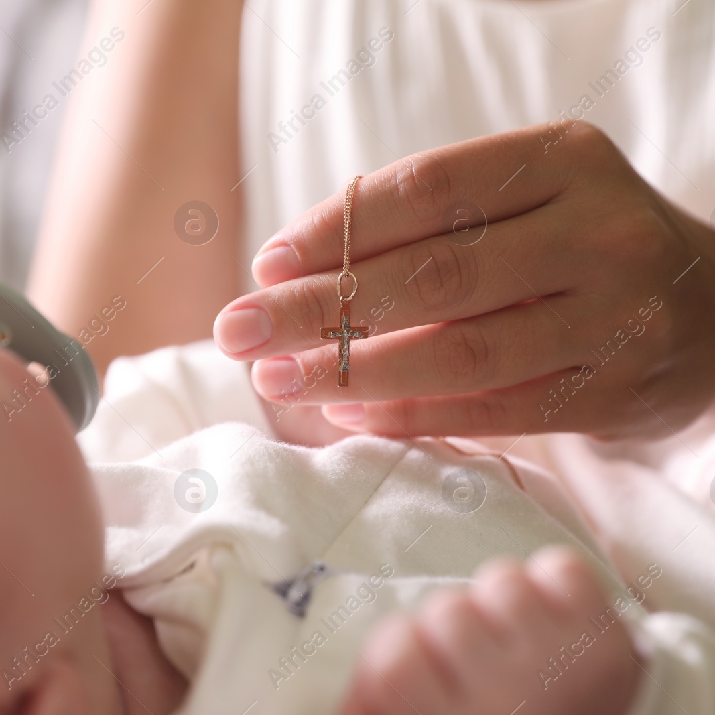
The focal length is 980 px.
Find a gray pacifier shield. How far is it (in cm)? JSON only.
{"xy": [14, 330], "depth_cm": 18.5}
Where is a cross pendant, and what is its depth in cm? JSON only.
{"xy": [344, 342], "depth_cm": 19.6}
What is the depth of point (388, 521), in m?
0.181
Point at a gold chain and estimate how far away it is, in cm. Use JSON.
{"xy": [348, 240], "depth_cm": 19.6}
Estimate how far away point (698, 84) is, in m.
0.269
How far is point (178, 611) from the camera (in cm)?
16.6
